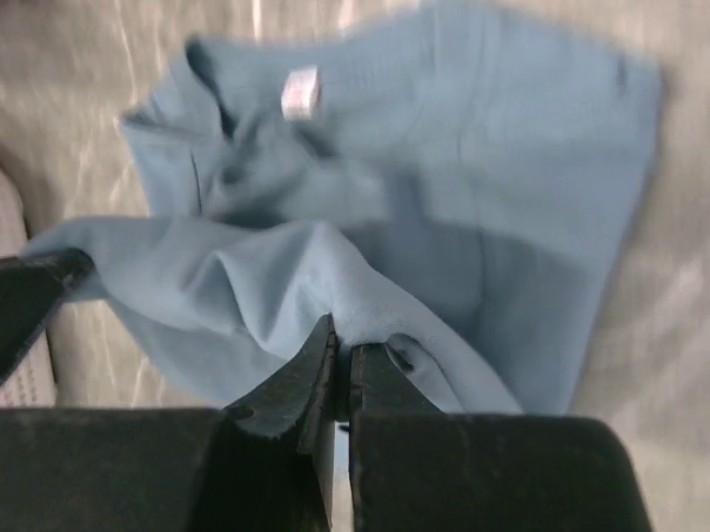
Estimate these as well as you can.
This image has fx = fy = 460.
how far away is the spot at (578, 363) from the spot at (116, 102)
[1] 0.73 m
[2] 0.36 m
[2]

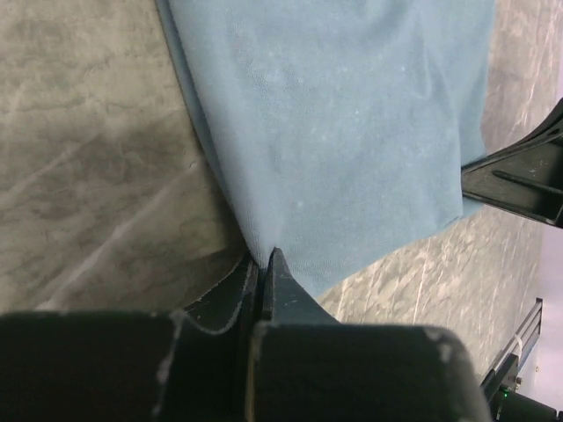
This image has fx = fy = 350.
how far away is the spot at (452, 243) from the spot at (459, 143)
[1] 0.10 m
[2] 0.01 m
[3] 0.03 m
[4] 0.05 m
[1]

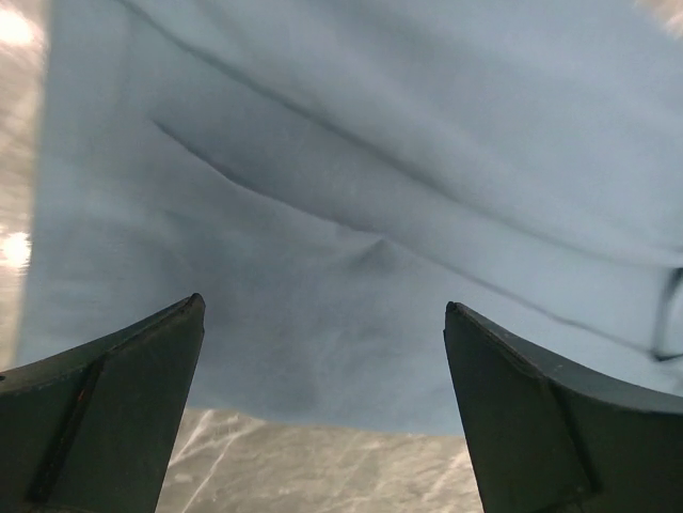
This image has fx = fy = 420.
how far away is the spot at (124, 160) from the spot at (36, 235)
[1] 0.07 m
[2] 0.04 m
[2]

